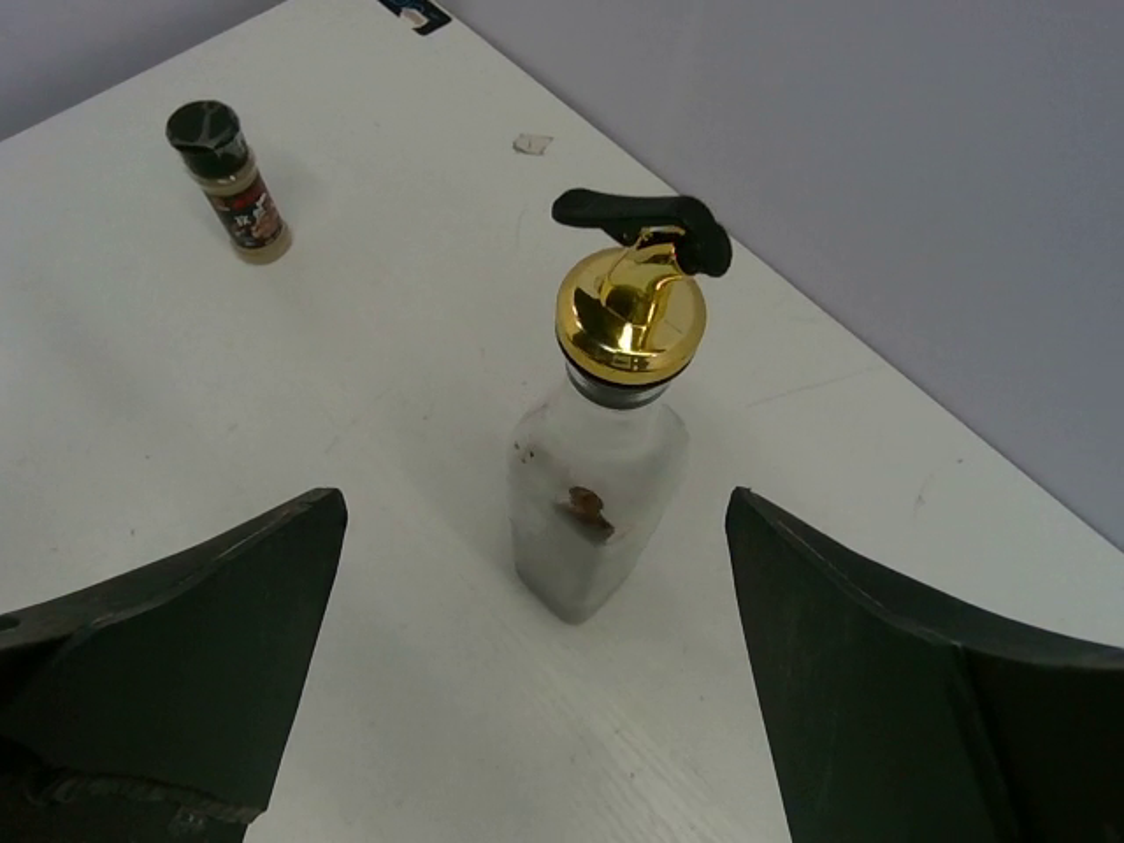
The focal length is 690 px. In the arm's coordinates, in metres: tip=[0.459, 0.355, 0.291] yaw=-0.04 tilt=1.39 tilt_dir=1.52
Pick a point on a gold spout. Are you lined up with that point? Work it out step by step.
Gold spout: at (633, 313)
Going straight down, the gripper lands at: (526, 686)
Gap right in the image ≈ 0.021 m
Gap up in the image ≈ 0.043 m
Image right, in the arm's axes = (cos(yaw), sin(yaw)) = (cos(-0.04), sin(-0.04)) = (0.999, -0.040)
Image up, in the arm's axes = (-sin(yaw), cos(yaw)) = (0.040, 0.999)
Move = gap right × image right + gap up × image up = 0.021 × (0.999, -0.040) + 0.043 × (0.040, 0.999) = (0.023, 0.042) m
Goal = tip + move = (0.459, 0.355) + (0.023, 0.042) = (0.482, 0.397) m
Distance to move = √(0.023² + 0.042²) = 0.048 m
Lined up (within 0.02 m)? 0.048 ≥ 0.02, so no
